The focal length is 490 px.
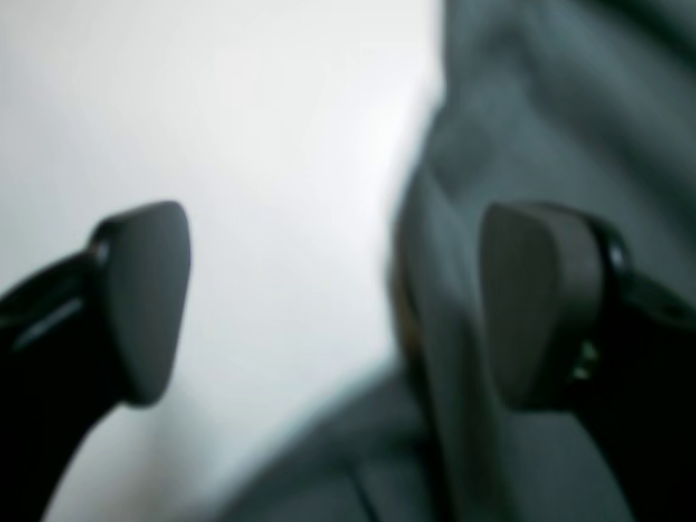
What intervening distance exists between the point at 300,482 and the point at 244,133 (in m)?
0.148

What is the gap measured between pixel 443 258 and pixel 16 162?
206mm

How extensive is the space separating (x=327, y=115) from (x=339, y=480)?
5.90 inches

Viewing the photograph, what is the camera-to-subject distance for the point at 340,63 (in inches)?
8.99

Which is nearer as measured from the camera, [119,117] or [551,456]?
[551,456]

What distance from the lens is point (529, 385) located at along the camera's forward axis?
82 millimetres

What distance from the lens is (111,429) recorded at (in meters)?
0.188

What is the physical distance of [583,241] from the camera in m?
0.074

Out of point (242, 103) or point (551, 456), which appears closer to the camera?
point (551, 456)

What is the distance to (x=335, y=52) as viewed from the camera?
0.757 ft

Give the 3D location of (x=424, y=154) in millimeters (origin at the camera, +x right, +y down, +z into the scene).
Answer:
(31, -43, 201)

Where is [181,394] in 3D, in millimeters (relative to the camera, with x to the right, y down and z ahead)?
(-64, 52, 189)

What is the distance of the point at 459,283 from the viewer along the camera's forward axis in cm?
17.5

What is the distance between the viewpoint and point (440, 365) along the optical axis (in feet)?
0.537

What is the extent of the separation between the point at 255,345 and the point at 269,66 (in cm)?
13.2

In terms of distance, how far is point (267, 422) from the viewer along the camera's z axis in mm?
182

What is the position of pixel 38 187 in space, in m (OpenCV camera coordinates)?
(-0.144, -0.034, 0.227)

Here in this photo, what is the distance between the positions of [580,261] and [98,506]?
0.619ft

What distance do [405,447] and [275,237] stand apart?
0.319 ft

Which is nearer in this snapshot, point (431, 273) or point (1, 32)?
point (431, 273)

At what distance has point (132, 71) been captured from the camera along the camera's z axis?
24.1 cm
